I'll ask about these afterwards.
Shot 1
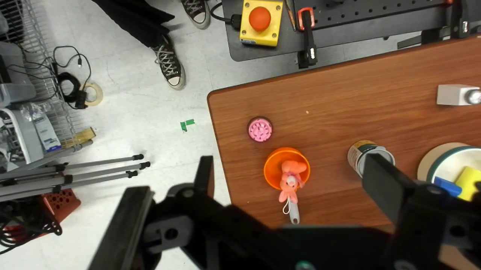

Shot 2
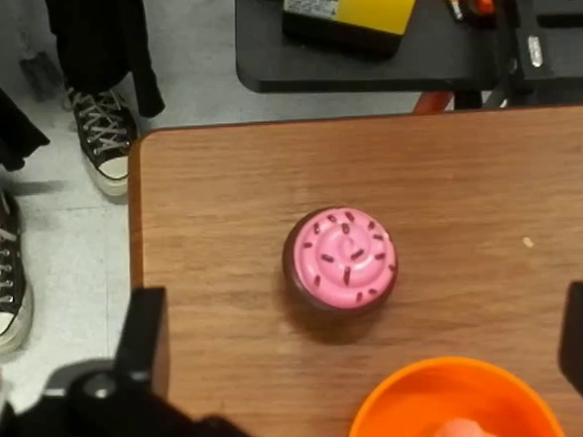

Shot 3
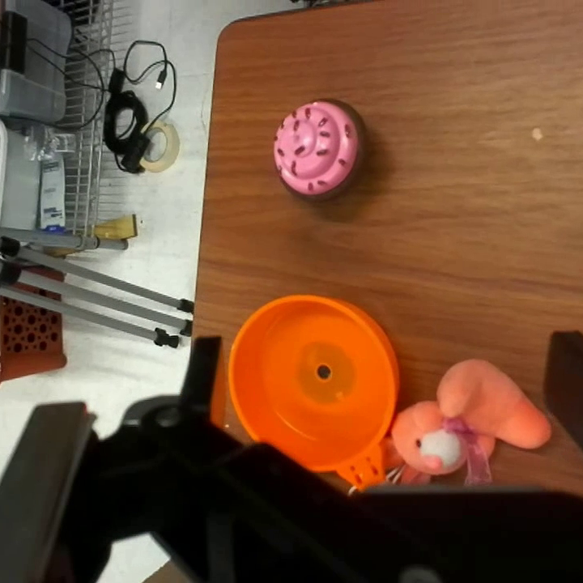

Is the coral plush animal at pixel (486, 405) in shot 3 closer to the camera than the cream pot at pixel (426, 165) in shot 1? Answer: yes
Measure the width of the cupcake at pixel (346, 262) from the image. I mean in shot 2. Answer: about 1.8 inches
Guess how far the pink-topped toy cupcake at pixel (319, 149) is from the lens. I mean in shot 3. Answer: about 10.8 inches
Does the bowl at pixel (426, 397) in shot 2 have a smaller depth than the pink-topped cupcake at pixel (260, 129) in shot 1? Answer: yes
